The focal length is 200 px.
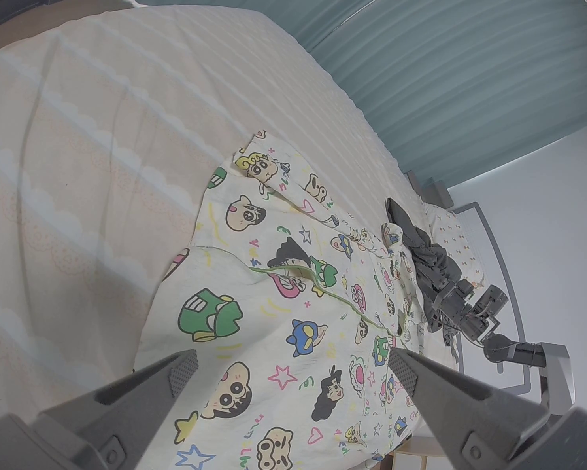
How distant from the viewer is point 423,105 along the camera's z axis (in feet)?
3.920

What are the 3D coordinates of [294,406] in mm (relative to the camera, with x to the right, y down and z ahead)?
(1, 163, 157)

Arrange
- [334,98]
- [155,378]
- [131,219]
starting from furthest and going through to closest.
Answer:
[334,98], [131,219], [155,378]

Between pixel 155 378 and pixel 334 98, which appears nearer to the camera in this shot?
pixel 155 378

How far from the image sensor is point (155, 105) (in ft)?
0.588

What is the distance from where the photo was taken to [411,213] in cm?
94.6

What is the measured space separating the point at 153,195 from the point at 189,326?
0.362ft

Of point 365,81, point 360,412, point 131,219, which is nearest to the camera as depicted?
point 131,219

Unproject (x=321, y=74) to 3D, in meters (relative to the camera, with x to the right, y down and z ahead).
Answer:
(0.134, -0.764, 0.833)

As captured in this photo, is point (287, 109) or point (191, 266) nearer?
point (191, 266)

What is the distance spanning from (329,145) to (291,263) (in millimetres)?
371

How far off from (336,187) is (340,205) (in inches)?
1.76

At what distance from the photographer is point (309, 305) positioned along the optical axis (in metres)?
0.217

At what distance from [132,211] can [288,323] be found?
17.1 cm

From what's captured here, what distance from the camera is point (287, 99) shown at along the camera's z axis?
415mm

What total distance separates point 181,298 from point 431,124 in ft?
6.064

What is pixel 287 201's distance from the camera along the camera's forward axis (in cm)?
25.7

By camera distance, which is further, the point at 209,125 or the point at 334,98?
the point at 334,98

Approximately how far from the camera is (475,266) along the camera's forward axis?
1.114m

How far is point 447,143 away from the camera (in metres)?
1.382

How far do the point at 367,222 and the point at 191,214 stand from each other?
38.8 cm

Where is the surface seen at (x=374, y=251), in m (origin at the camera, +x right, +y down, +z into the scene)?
(0.164, 0.032, 0.398)

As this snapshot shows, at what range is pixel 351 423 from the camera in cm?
19.5
